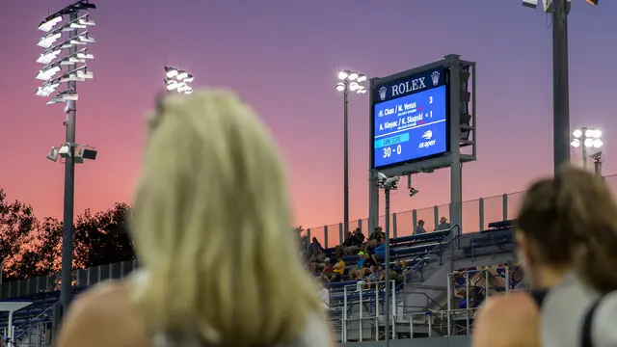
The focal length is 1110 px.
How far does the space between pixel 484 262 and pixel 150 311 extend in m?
27.1

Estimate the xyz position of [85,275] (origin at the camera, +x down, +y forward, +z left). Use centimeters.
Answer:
(411, 4488, 902)

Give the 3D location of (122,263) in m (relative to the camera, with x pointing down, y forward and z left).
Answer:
(3.52, 43.38, 7.25)

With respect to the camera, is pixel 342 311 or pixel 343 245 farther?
pixel 343 245

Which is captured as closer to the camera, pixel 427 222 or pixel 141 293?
pixel 141 293

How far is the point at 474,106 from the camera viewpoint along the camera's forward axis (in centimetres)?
3441

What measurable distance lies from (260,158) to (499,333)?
1030 mm

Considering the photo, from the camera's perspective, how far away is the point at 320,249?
36312 mm

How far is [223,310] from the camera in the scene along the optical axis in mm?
1879

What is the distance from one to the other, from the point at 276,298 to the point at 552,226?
3.67 feet

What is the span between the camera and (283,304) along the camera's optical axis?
194 centimetres

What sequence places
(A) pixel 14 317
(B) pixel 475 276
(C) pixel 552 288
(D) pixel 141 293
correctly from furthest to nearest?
1. (A) pixel 14 317
2. (B) pixel 475 276
3. (C) pixel 552 288
4. (D) pixel 141 293

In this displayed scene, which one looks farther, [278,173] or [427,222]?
[427,222]

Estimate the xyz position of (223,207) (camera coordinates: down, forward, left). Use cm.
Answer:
(6, 192, 15)

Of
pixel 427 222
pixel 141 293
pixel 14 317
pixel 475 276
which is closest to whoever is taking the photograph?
pixel 141 293

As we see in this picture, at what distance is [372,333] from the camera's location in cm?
2684

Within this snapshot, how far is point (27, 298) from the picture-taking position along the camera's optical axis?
4456 centimetres

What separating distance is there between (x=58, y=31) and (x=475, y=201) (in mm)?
12457

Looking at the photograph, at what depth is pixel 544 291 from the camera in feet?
9.10

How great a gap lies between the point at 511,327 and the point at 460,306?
76.1ft

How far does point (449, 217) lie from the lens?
107ft

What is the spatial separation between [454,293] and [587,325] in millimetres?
23823

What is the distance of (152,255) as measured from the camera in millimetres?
1895
